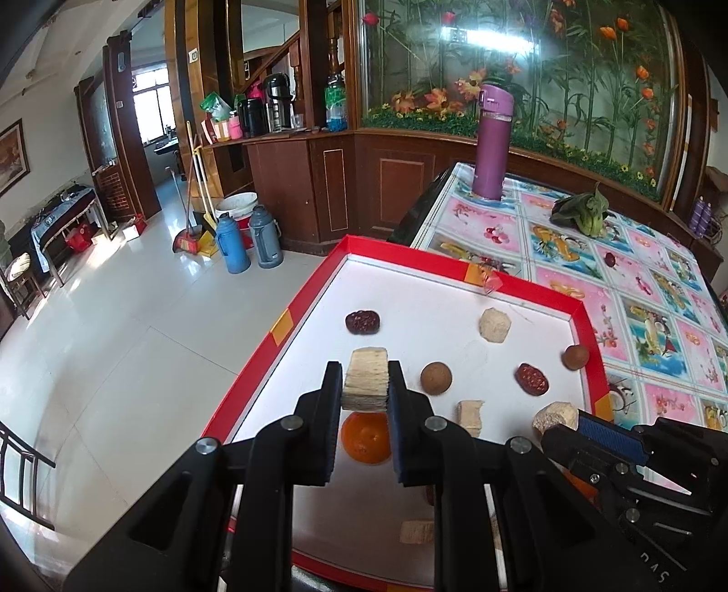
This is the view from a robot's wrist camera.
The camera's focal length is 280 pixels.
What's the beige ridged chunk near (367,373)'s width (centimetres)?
~1.7 cm
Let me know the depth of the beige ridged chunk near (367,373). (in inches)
~4.2 in
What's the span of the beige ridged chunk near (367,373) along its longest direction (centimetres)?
~2.7 cm
